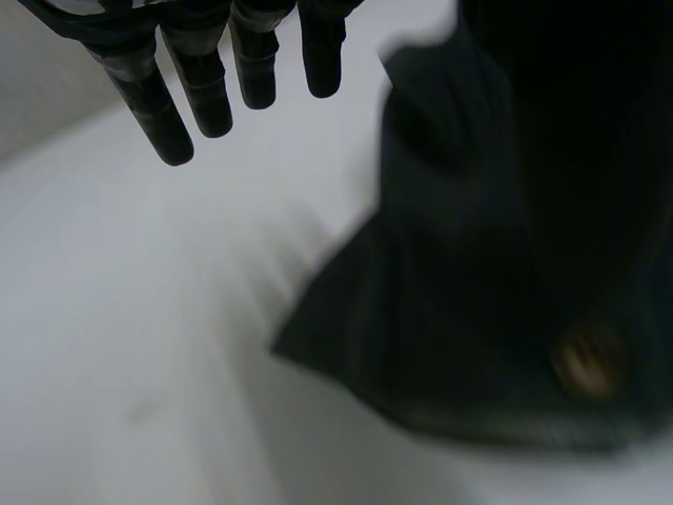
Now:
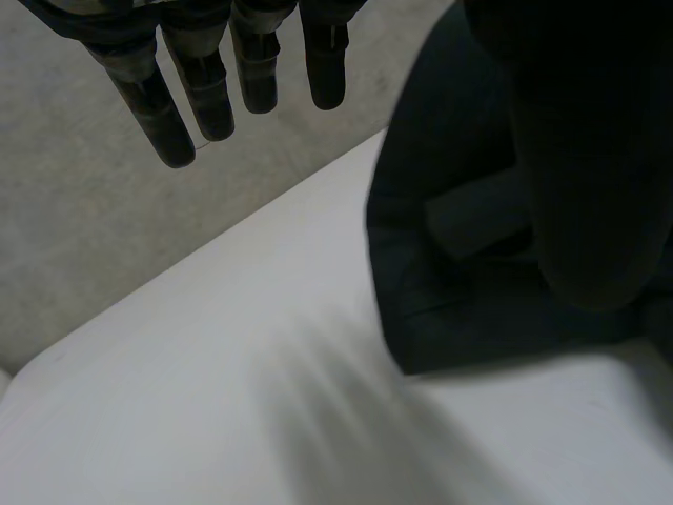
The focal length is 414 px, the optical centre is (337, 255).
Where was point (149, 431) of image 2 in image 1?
[87, 254]
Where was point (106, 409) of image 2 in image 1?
[42, 237]
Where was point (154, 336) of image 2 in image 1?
[89, 174]
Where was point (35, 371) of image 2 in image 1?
out of view
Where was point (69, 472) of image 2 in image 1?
[8, 286]
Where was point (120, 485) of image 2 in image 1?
[59, 295]
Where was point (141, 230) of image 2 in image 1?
[71, 63]
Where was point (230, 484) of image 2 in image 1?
[164, 293]
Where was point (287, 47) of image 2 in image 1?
out of view
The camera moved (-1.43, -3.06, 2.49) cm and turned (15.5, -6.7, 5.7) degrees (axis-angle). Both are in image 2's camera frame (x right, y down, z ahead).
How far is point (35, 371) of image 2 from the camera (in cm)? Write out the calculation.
Same point in image 1: out of view, so can't triangulate
Depth ≈ 59.6 cm
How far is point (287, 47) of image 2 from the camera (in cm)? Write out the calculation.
Same point in image 1: out of view, so can't triangulate
Depth ≈ 67.1 cm
